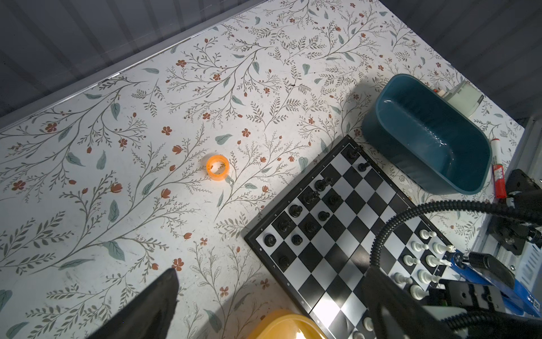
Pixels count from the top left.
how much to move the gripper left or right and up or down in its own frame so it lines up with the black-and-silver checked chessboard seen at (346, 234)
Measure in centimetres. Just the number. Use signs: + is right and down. [13.2, 15.3]
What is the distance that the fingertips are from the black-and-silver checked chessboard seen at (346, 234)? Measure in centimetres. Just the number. 27.3
